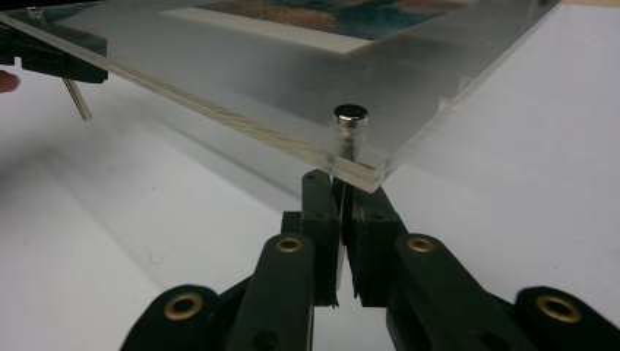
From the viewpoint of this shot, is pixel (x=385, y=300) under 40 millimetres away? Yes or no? No
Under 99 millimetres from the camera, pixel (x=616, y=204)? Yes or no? No
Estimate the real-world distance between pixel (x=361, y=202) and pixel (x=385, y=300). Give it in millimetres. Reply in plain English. A straight line from pixel (x=361, y=202) to pixel (x=385, y=300) would be 24 millimetres long.
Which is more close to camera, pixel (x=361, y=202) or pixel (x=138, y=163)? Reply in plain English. When pixel (x=361, y=202) and pixel (x=138, y=163) are compared by distance to the camera, the closer is pixel (x=361, y=202).
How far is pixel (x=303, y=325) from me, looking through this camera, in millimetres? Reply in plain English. The distance from the camera to pixel (x=303, y=325) is 49 millimetres.
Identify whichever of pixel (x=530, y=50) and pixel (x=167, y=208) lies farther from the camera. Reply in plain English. For pixel (x=530, y=50) versus pixel (x=167, y=208), the deeper object is pixel (x=530, y=50).
